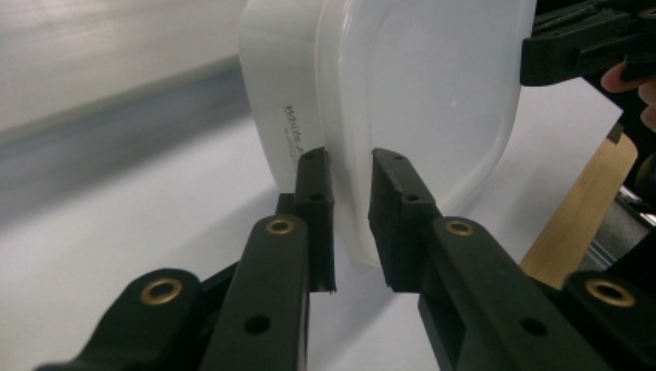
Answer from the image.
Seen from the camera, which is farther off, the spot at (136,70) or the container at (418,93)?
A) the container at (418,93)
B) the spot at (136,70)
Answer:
B)
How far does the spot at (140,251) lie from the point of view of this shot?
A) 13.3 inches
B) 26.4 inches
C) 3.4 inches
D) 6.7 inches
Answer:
D)
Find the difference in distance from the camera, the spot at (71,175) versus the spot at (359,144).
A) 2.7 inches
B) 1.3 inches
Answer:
A)
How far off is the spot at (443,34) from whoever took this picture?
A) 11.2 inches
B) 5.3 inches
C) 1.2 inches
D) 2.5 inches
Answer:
B)
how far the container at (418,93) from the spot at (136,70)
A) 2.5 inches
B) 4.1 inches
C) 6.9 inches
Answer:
C)
